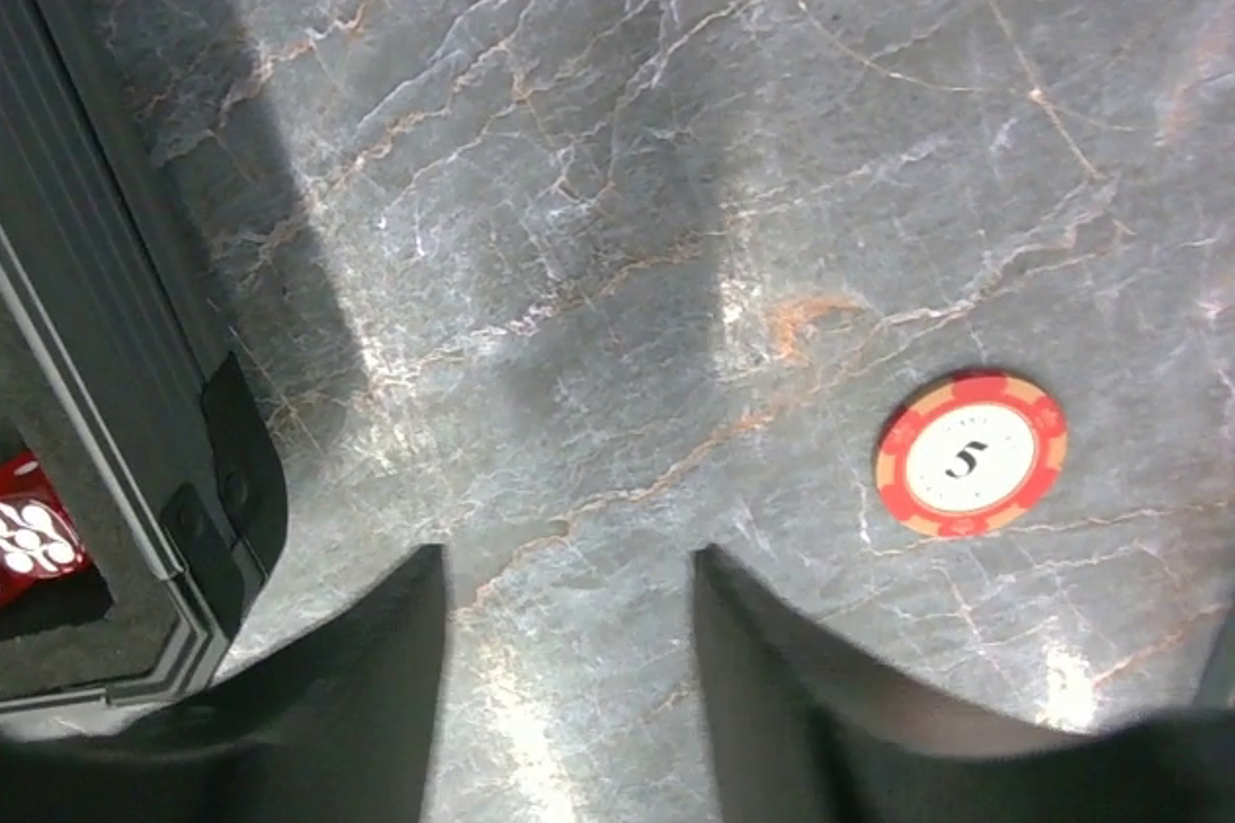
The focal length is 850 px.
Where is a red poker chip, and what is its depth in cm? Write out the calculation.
Location: (970, 452)
Edge pixels: (883, 498), (1060, 409)
Size in pixels = sqrt((1060 - 883)^2 + (498 - 409)^2) = 198 px
Real size: about 4.0 cm
Distance = focal length * real size / size in pixels = 850 * 4.0 / 198 = 17.2 cm
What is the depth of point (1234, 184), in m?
0.153
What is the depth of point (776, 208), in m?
0.156
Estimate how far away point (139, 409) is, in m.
0.131
